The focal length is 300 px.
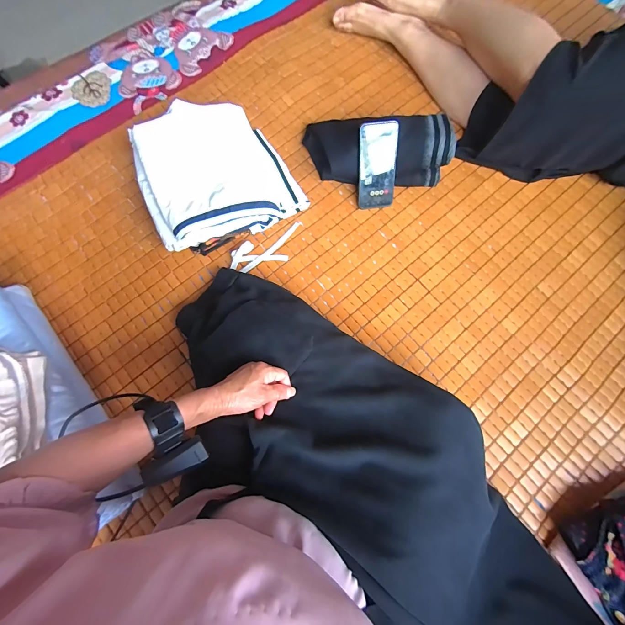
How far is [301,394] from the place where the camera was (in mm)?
457

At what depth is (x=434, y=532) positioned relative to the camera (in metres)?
0.375

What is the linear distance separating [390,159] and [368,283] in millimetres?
259

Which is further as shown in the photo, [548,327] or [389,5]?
[389,5]

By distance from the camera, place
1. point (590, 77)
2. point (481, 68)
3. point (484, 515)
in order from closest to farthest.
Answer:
point (484, 515) → point (590, 77) → point (481, 68)

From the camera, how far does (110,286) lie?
2.087 ft

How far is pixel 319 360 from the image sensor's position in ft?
1.590

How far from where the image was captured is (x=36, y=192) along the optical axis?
68.3 cm

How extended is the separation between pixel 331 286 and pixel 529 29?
24.12 inches

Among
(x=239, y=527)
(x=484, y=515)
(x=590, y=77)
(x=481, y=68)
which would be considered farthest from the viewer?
(x=481, y=68)

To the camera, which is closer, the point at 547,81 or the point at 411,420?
the point at 411,420

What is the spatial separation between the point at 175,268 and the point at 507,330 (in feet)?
2.311

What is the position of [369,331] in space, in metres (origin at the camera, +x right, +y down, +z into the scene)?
(0.116, 0.037, 0.614)

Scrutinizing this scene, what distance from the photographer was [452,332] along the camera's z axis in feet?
2.036

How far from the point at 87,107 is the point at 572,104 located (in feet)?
3.411

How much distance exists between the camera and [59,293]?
0.635 m

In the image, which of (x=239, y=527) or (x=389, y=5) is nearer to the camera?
(x=239, y=527)

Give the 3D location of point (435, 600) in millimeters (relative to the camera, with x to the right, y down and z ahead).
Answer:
(144, 336, 355)

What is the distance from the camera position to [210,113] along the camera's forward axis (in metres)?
0.661

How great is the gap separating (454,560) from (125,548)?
37.7 centimetres

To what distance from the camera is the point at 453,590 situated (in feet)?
1.225

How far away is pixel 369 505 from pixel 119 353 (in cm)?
52.9

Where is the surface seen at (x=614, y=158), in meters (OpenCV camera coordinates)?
(0.648, -0.331, 0.652)
